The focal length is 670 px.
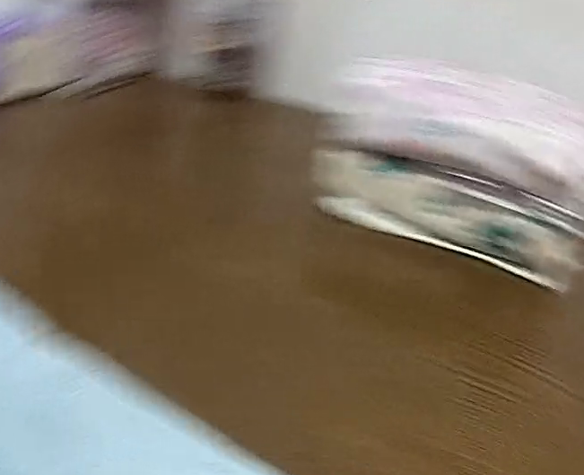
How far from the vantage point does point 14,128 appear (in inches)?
16.54

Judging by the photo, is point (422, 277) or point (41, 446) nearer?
point (41, 446)

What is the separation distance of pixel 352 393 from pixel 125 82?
1.244 ft

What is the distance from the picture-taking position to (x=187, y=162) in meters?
0.412

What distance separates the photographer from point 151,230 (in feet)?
1.094

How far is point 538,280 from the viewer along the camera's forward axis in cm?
36.2

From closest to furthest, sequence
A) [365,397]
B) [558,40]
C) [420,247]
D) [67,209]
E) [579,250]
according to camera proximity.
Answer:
[365,397] < [67,209] < [420,247] < [579,250] < [558,40]

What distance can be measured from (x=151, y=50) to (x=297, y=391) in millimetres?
480

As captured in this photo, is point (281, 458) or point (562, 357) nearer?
point (281, 458)

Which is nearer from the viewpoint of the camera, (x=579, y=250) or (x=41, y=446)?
(x=41, y=446)

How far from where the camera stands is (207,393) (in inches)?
9.31

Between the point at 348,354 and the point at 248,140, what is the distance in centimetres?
22.7

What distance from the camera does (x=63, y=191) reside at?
1.162 feet

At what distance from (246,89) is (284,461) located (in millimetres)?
413

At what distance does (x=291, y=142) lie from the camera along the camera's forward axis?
471 mm

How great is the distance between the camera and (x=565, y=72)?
586 millimetres

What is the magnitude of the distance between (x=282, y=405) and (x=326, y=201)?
178mm

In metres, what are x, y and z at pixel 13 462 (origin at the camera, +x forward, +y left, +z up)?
(0.188, 0.088, -0.067)

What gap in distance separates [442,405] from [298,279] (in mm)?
95

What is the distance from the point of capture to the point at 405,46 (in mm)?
655

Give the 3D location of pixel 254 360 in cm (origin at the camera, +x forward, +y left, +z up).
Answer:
(26.0, 1.5, -4.8)

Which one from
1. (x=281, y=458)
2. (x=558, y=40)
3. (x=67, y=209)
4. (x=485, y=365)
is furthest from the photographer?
(x=558, y=40)

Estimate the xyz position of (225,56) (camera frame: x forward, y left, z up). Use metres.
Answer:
(0.654, 0.066, 0.183)
